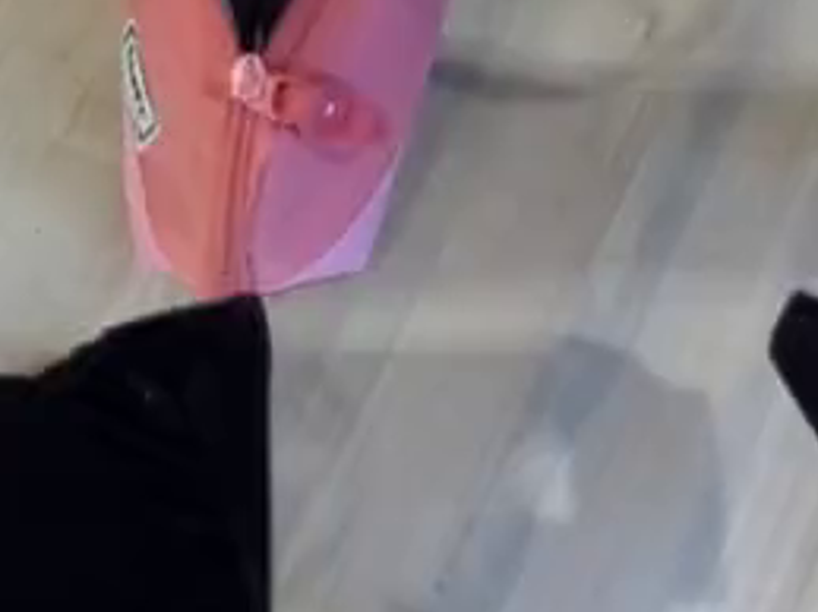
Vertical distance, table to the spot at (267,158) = 8.4 cm
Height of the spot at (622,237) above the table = 0.0 cm
